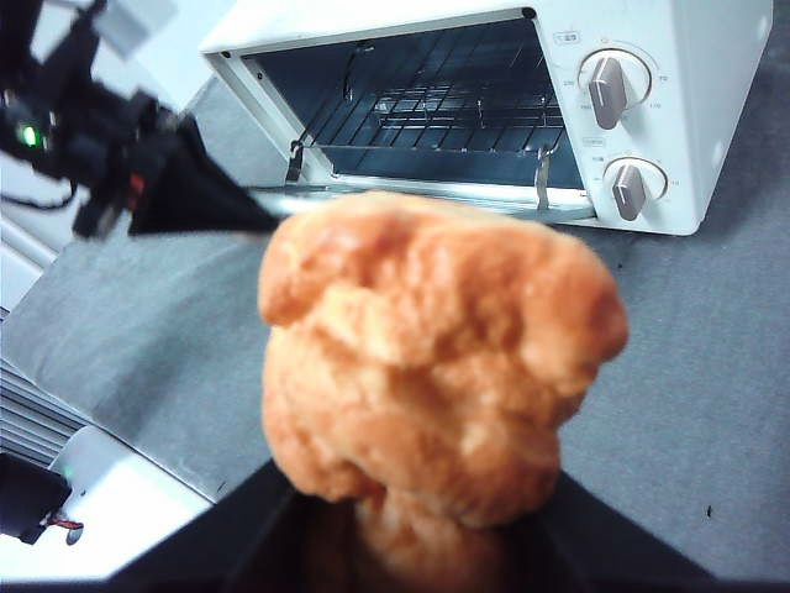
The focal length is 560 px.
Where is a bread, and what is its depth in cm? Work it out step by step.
Position in the image: (432, 384)
Edge pixels: (272, 327), (585, 393)
Apparent size = sqrt((585 - 272)**2 + (393 - 327)**2) = 320 px
Actual size ~ 4.5 cm
Depth = focal length * actual size / apparent size = 560 * 4.5 / 320 = 7.9 cm
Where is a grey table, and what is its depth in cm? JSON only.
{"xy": [691, 409], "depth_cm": 32.9}
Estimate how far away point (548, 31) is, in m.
0.280
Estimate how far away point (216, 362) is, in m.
0.535
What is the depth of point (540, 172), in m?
0.388
